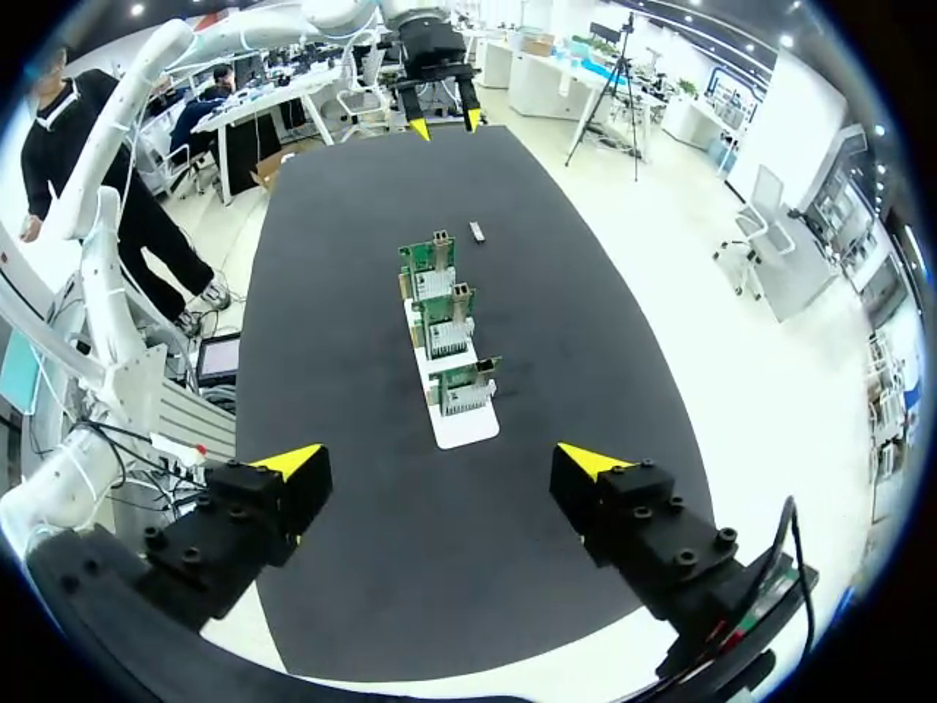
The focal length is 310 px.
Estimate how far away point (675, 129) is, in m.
2.752
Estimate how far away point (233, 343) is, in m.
0.874
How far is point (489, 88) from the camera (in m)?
2.990
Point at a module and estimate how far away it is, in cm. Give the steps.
Location: (428, 264)
Opposite edges: (402, 266), (455, 264)
Size in pixels = sqrt((455 - 402)^2 + (266 - 264)^2) = 53 px
True size ≈ 6.4 cm
Depth = focal length * true size / size in pixels = 310 * 6.4 / 53 = 37.4 cm
